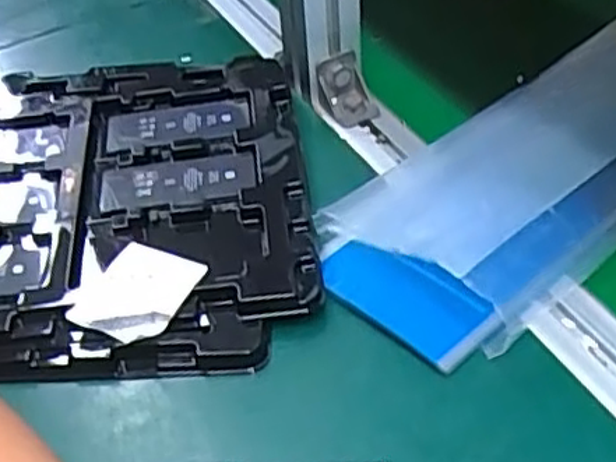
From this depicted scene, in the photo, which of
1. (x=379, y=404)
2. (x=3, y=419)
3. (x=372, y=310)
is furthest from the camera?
(x=372, y=310)

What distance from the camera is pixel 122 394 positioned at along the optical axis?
407mm

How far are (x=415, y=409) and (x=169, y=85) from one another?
287mm

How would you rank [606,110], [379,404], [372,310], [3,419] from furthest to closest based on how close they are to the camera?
[606,110]
[372,310]
[379,404]
[3,419]

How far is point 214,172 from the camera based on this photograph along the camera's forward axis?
49.9cm

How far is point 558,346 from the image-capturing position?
41.2 cm

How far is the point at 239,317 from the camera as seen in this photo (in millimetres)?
425

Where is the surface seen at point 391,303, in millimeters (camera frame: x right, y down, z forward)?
(42, 37, 424)

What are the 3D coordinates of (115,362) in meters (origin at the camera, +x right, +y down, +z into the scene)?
(-0.097, 0.066, 0.415)

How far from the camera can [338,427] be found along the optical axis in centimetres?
37.5

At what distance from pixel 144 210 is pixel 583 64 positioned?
0.28m

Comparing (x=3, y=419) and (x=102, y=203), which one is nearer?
(x=3, y=419)

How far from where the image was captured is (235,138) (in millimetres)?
517

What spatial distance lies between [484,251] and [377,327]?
0.210 feet

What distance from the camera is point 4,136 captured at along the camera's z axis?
0.54m

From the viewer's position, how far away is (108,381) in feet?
1.36

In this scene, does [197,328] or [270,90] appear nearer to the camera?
[197,328]

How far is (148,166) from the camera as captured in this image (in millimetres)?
508

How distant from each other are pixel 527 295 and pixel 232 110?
22.7cm

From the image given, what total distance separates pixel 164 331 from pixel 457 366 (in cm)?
14.5

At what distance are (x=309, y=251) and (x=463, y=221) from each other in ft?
0.26

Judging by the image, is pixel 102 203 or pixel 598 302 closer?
pixel 598 302

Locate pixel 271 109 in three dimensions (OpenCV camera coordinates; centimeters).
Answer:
(-2.5, -8.2, 56.6)
